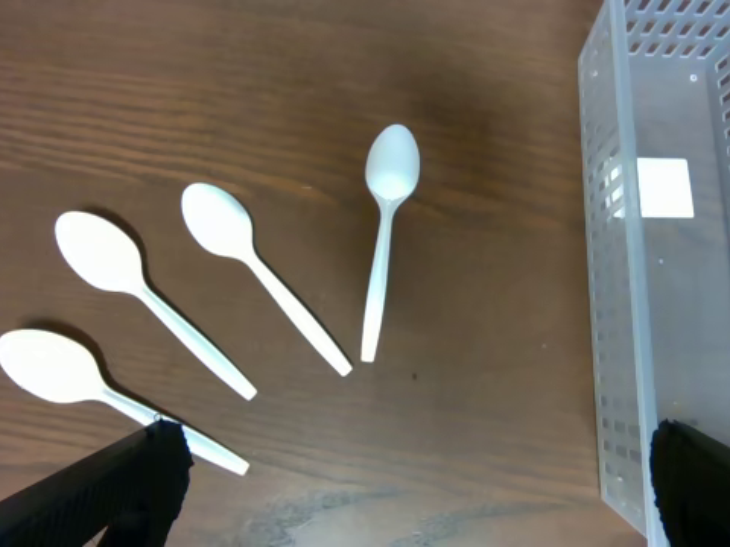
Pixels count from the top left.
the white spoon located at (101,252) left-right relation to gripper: Left
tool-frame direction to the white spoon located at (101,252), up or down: Down
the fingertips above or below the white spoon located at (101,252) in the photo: Below
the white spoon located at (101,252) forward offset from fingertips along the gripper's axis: 22.2 cm
